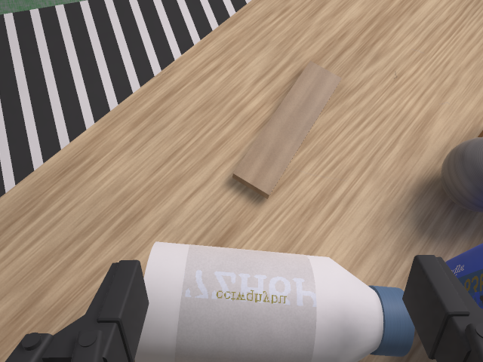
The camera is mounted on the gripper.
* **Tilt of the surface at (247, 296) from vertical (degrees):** 82
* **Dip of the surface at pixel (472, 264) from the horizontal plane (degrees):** 85
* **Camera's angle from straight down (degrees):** 23
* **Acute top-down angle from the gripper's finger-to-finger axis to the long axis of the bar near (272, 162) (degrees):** 58
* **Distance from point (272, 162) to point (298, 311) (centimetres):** 9.6
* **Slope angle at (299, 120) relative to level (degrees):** 0
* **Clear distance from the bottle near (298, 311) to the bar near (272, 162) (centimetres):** 4.0
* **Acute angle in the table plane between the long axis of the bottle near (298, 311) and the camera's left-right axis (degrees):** 4
